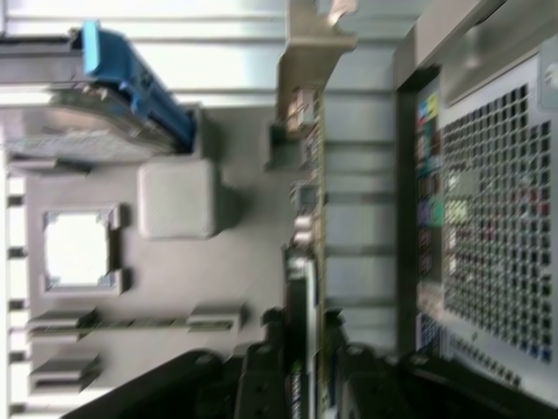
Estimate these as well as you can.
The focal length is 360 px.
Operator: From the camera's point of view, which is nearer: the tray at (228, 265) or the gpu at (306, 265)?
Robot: The gpu is nearer the lens.
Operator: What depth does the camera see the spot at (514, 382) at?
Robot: About 6.1 inches from the camera.
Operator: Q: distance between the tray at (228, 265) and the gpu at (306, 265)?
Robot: I get 5.5 inches.
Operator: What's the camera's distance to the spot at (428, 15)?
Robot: 8.1 inches or so.
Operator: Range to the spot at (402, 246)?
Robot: Its depth is about 10.2 inches.
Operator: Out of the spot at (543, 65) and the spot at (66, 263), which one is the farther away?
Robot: I think the spot at (66, 263).
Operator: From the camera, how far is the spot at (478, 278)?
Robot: Roughly 7.2 inches from the viewpoint.
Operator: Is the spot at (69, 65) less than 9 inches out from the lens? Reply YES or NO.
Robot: YES
